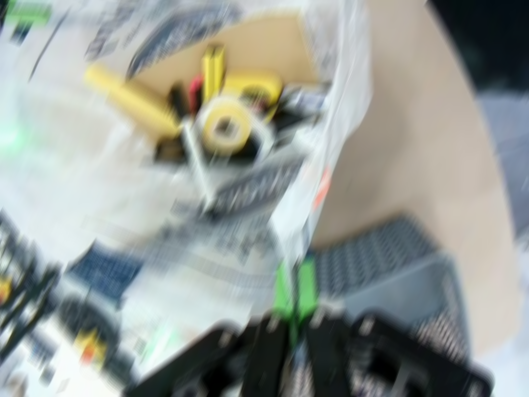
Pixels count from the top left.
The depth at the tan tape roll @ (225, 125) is 305mm.
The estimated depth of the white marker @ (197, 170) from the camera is 278mm.
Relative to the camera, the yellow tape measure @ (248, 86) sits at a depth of 280mm.
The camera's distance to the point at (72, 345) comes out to 754mm.
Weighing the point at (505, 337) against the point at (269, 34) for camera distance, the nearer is the point at (269, 34).
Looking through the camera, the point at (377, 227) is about 401mm away.
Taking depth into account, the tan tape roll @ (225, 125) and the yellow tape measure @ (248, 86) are 48mm apart.
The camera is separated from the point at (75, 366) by 797mm.
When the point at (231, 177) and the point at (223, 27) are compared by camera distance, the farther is the point at (231, 177).
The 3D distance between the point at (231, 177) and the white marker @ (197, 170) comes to 50mm.
